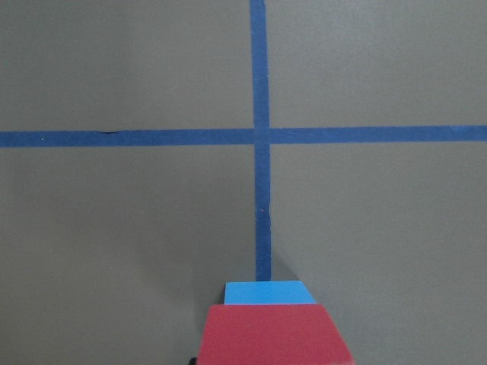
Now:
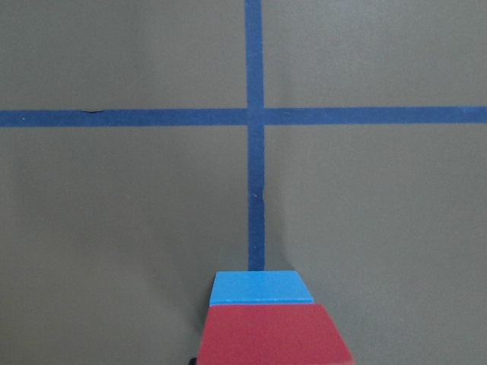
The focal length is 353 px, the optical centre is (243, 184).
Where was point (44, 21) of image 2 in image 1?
[62, 47]
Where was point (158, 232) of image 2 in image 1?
[170, 245]
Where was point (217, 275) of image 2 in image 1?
[226, 286]
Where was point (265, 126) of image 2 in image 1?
[271, 145]
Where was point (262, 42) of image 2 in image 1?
[267, 67]
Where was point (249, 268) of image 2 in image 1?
[256, 279]
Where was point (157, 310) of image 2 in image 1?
[170, 320]
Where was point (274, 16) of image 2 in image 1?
[278, 43]
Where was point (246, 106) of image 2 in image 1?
[252, 126]
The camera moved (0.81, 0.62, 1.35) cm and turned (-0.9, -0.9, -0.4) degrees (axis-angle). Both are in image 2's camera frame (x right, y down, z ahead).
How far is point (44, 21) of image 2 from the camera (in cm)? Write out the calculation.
Match in image 1: (62, 47)
Lens distortion: small
Corrected for the turn = (62, 47) rotated by (0.9, 0.9, 0.4) degrees = (69, 40)
Parallax in x = 69 - 44 = 25 px
Pixels from centre = 69 - 243 = -174 px
Depth = (focal length * move right - pixels from centre * move ahead) / parallax = (353 * 0.81 - (-174) * 1.35) / 25 = (285.93 - (-234.9)) / 25 = 520.83 / 25 = 20.8 cm
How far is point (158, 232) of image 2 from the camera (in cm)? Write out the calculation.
Match in image 1: (170, 245)
Lens distortion: small
Corrected for the turn = (170, 245) rotated by (0.9, 0.9, 0.4) degrees = (176, 239)
Parallax in x = 176 - 158 = 18 px
Pixels from centre = 176 - 243 = -67 px
Depth = (focal length * move right - pixels from centre * move ahead) / parallax = (353 * 0.81 - (-67) * 1.35) / 18 = (285.93 - (-90.45)) / 18 = 376.38 / 18 = 20.9 cm
